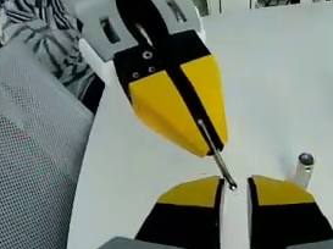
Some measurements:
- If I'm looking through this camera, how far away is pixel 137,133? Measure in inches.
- Close to 12.8 in.
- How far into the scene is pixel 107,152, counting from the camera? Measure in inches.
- Maybe 12.4 in.
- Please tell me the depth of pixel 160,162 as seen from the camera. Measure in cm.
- I'd estimate 28.5 cm.
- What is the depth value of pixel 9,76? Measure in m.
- 0.284 m, roughly.
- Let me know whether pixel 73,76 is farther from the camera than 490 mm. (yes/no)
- Yes
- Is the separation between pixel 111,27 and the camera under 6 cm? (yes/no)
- No
